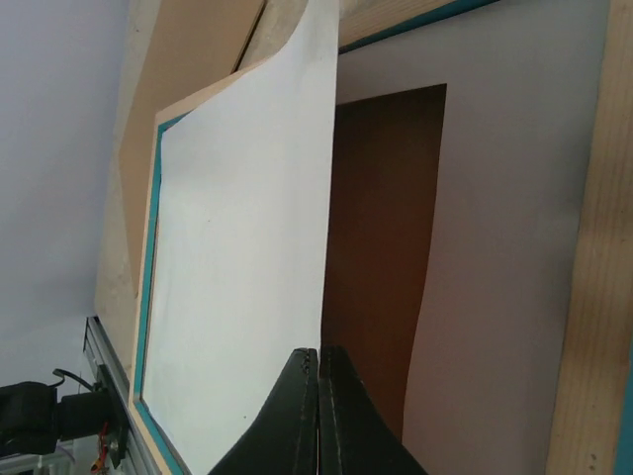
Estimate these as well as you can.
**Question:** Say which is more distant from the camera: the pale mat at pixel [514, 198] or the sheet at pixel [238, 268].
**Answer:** the sheet

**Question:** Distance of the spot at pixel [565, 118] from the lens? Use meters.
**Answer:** 0.126 m

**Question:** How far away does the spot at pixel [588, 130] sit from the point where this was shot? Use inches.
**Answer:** 4.8 in

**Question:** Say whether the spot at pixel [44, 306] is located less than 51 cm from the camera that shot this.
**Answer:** no

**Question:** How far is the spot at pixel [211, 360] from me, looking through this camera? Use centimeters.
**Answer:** 30.3 cm

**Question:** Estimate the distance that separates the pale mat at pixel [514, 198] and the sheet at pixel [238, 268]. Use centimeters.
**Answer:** 18.6 cm

